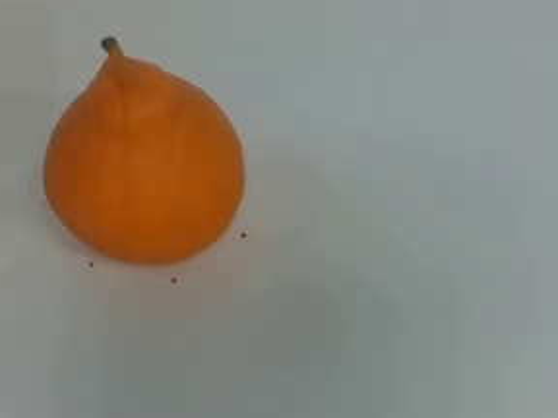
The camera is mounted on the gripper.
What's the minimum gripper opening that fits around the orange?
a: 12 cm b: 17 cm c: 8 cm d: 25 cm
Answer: c
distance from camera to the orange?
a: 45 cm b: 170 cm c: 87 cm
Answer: a
